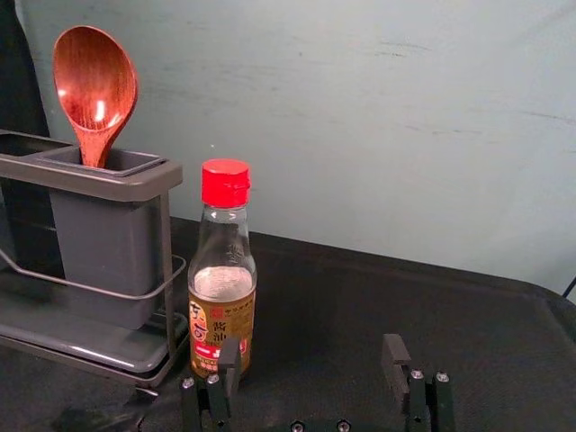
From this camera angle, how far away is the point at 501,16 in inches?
23.94

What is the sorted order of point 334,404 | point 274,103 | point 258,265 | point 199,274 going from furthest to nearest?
point 274,103 → point 258,265 → point 334,404 → point 199,274

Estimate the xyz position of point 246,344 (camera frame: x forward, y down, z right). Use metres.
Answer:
(0.265, 0.096, -0.031)

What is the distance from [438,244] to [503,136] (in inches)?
10.15

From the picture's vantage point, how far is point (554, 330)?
1.277 feet

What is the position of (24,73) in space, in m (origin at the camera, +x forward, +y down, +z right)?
(0.781, -0.319, -0.584)

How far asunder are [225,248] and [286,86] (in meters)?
0.576

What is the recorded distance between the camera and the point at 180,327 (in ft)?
1.001

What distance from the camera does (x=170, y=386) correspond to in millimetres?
268

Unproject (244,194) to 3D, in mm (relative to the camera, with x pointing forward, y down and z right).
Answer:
(214, -13, -26)

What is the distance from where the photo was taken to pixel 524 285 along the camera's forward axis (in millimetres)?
459

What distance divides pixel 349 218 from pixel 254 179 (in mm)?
236

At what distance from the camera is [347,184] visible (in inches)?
30.72

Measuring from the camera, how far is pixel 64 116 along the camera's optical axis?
0.852m

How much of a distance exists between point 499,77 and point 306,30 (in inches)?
14.49

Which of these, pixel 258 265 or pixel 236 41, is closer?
pixel 258 265

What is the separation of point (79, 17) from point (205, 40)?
287 millimetres

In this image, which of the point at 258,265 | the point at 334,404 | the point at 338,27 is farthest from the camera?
the point at 338,27

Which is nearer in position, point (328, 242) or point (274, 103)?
point (274, 103)

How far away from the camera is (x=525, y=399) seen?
0.305m

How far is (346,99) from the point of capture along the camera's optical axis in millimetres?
712

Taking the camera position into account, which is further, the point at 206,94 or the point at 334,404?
the point at 206,94

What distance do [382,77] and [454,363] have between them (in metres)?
0.538
